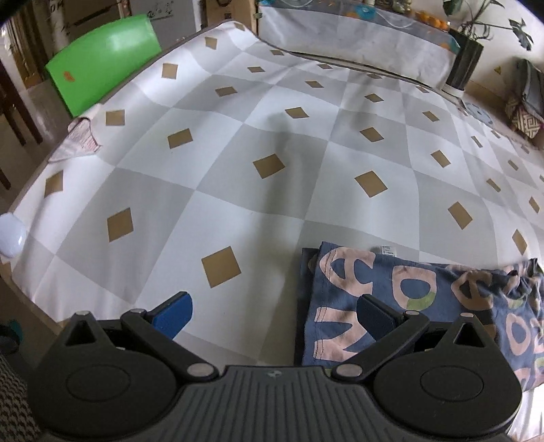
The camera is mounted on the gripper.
<question>Is point (290, 130) less than 100 cm from the camera? Yes or no?</question>
<answer>Yes.</answer>
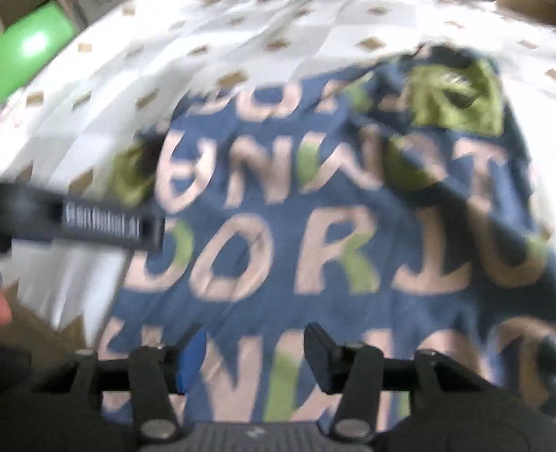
<question>Is point (150, 101) less than 100 cm from the camera? Yes or no?</question>
<answer>Yes.</answer>
